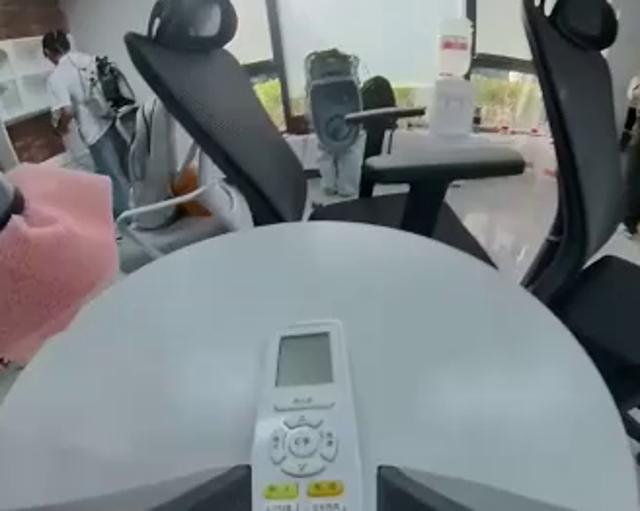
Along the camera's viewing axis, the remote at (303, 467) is 0.3 ft out.
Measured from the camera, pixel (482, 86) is 9.4 ft away.
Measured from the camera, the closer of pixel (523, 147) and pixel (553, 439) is pixel (553, 439).
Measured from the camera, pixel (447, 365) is 0.6 ft away.
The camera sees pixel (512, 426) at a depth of 0.5 ft.
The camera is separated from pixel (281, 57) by 9.9 ft.
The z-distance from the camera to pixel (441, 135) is 8.3 ft.
